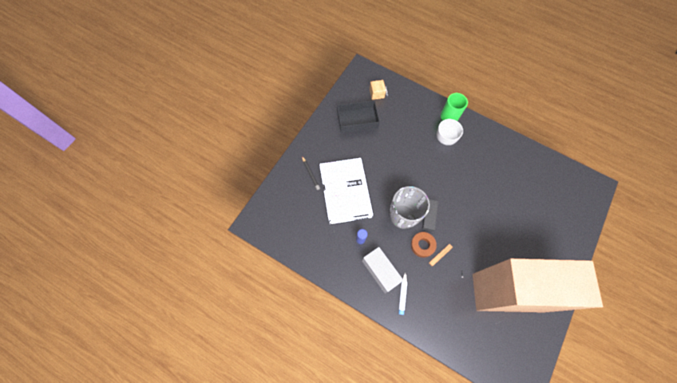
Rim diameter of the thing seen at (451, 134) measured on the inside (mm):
68
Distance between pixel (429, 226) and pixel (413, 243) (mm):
68
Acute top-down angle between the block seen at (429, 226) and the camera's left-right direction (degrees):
78
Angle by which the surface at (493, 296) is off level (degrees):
90
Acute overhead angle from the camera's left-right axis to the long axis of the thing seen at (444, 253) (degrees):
40
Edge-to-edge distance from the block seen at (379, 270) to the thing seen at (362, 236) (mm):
38
